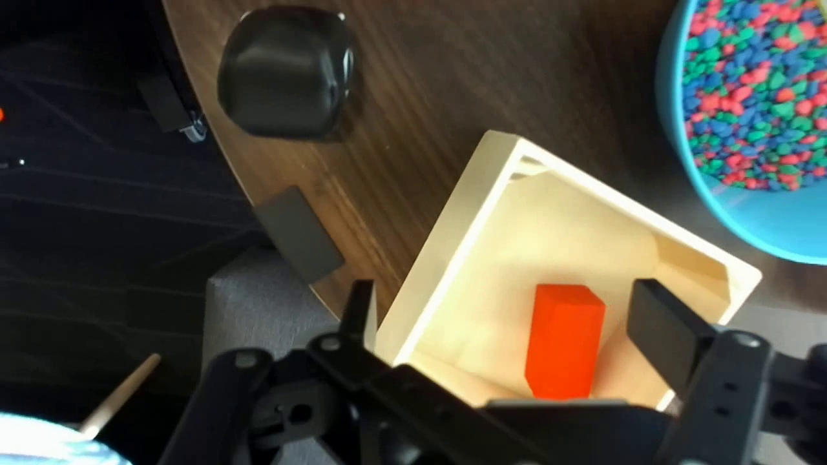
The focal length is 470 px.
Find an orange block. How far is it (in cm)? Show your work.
Location: (570, 310)
Opposite edges: (530, 337), (598, 347)
Apparent size = sqrt((598 - 530)**2 + (347 - 337)**2) = 69 px
Physical size ~ 3.6 cm
Depth = focal length * physical size / apparent size = 470 * 3.6 / 69 = 24.5 cm
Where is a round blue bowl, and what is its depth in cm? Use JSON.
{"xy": [776, 220], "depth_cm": 22.8}
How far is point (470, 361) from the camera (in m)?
0.280
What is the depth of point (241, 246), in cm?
126.7
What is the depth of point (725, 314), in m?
0.214
